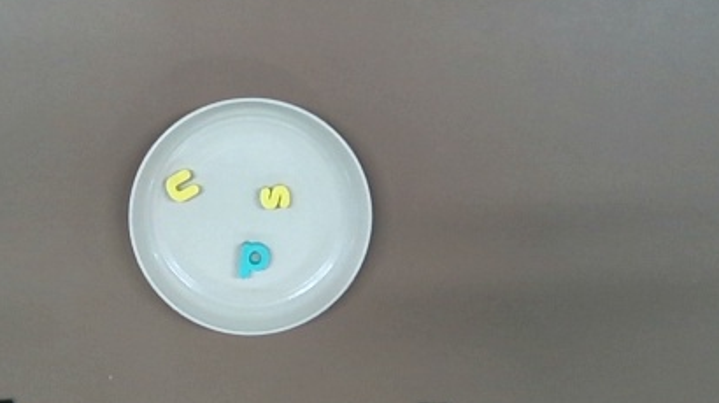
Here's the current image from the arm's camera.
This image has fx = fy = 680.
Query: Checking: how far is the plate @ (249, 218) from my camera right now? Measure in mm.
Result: 571 mm.
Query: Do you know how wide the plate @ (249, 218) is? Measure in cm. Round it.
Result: 20 cm.
